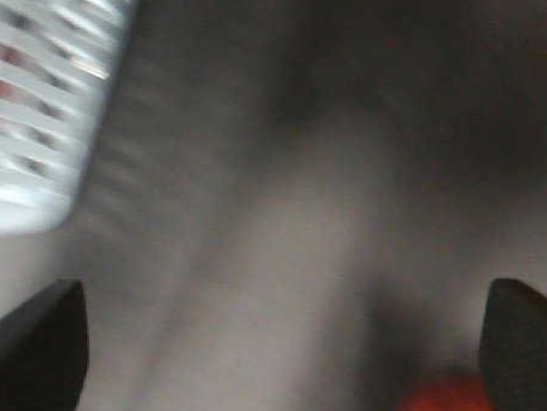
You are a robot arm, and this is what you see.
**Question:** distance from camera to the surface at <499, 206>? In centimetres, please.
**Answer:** 33 centimetres.

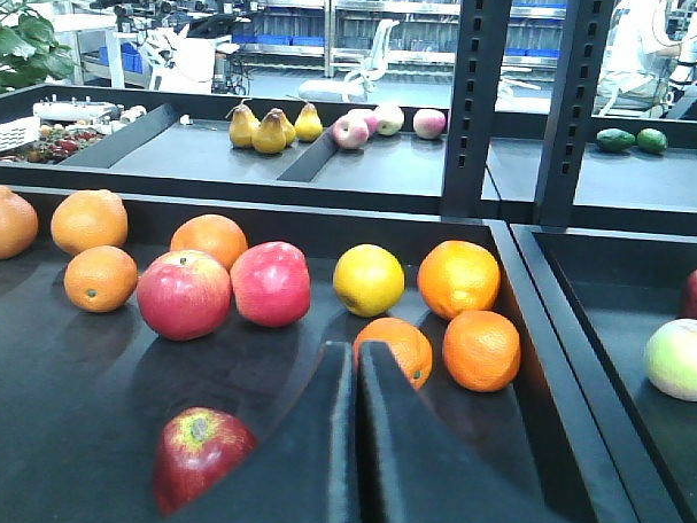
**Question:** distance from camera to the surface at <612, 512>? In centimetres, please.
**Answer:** 36 centimetres.

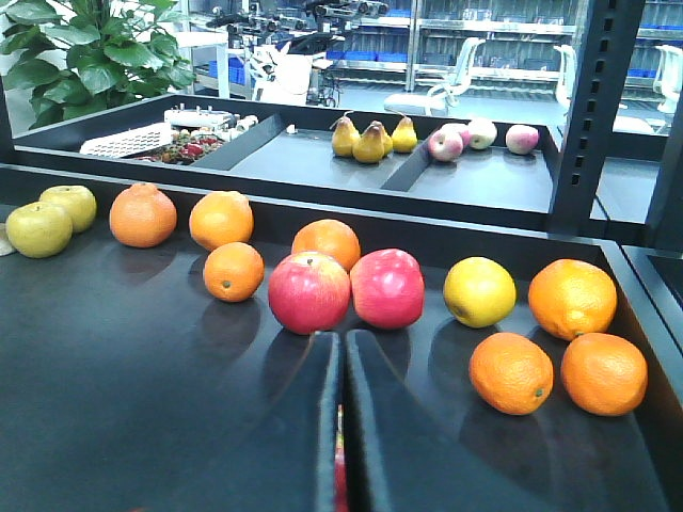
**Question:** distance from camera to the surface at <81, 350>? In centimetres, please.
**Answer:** 57 centimetres.

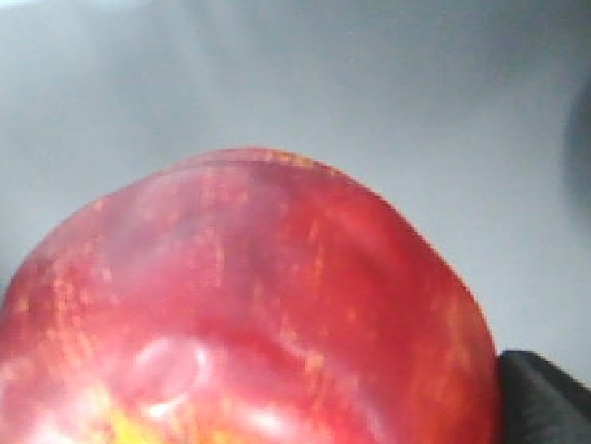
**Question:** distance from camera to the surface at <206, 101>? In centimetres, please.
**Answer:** 30 centimetres.

